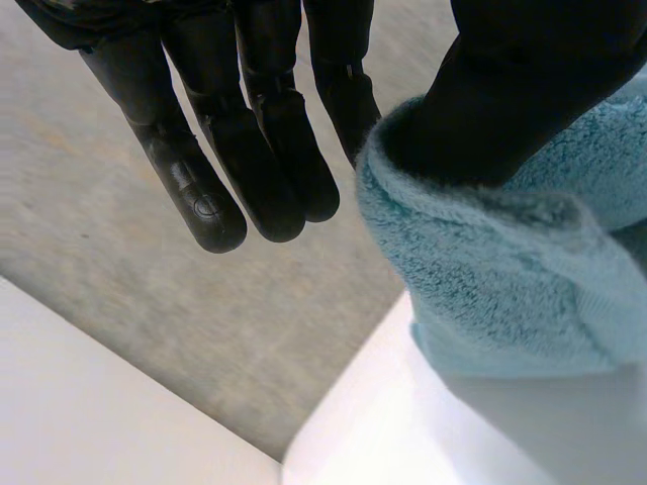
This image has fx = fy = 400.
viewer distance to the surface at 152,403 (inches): 22.9
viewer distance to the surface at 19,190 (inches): 23.7
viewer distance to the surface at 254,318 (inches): 25.7
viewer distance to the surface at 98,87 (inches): 23.8
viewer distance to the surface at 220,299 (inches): 25.5
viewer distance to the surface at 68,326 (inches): 23.7
